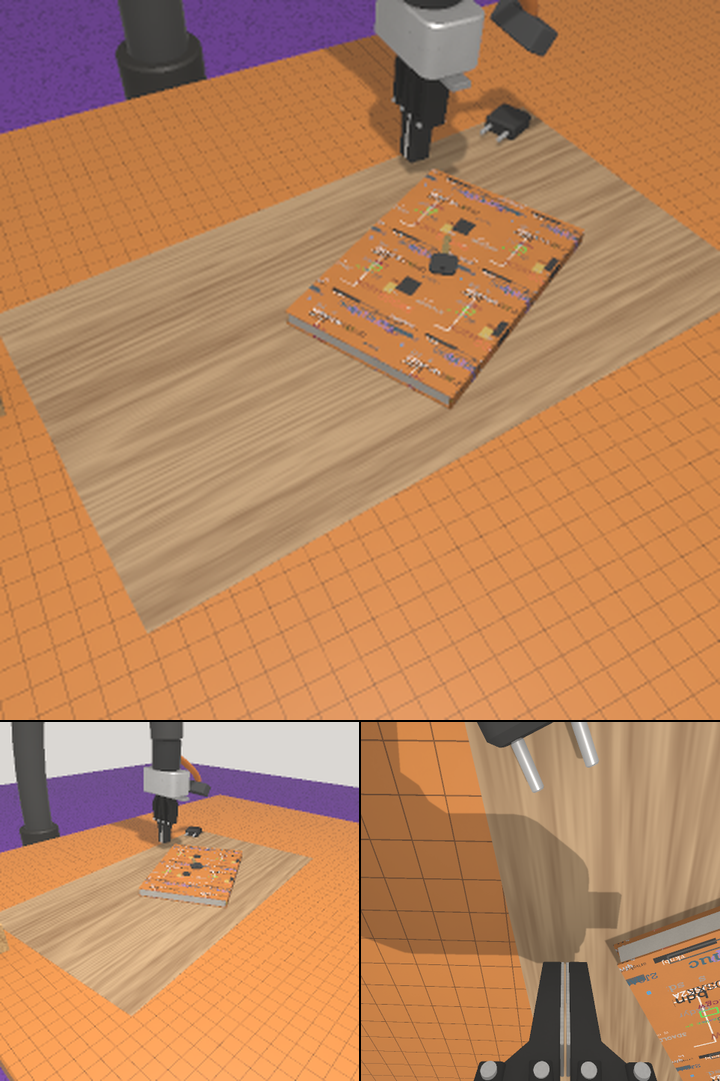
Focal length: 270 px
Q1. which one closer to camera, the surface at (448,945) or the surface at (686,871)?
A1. The surface at (686,871)

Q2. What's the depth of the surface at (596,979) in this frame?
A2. About 14.5 cm

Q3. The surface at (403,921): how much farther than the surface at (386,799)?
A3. About 3.1 cm

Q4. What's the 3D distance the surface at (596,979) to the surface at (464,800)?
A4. About 10.8 cm

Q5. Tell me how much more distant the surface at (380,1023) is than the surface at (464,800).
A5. About 8.0 cm

